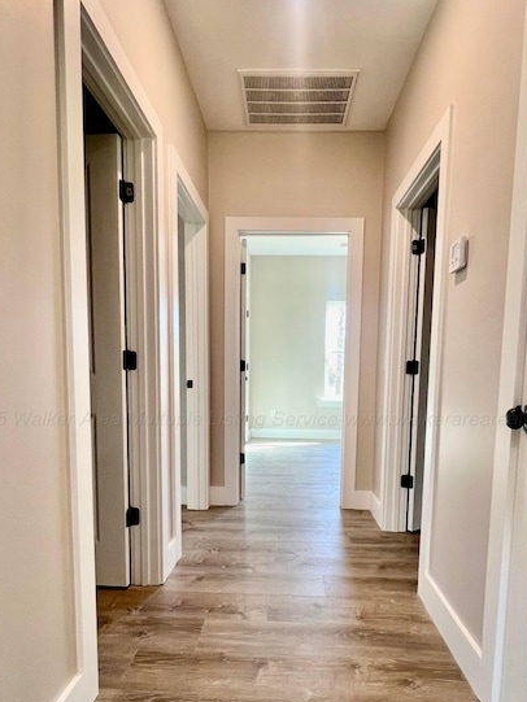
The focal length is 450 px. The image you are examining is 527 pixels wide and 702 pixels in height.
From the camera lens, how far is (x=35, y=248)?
1.11 metres

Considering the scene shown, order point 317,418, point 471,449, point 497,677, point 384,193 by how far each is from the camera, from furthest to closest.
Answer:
point 317,418 → point 384,193 → point 471,449 → point 497,677

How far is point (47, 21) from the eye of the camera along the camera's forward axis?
1217 mm

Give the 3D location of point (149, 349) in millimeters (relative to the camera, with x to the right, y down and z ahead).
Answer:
(-487, 17, 1977)

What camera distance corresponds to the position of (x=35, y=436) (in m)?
1.06

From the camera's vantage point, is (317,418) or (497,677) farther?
(317,418)

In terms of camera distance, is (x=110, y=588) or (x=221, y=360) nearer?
(x=110, y=588)

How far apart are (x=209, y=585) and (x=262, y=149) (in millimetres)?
2743

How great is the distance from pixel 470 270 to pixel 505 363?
47 centimetres

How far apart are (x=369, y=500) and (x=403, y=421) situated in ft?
2.53

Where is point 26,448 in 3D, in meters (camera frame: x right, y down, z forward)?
(-0.54, 0.23, 1.02)

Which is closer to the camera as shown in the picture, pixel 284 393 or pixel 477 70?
pixel 477 70

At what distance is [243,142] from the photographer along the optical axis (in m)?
3.27

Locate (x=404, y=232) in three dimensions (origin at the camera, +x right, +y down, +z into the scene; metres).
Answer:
(0.84, -0.66, 2.80)

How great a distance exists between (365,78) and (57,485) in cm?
258

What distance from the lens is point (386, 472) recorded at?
271cm

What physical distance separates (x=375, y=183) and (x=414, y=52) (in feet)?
2.70

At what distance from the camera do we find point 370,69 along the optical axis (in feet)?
8.51

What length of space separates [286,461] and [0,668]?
4173 millimetres

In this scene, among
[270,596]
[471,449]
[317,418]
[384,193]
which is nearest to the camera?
[471,449]

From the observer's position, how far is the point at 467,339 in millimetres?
1589

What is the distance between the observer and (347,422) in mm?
3160

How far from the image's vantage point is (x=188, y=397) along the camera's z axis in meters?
3.07
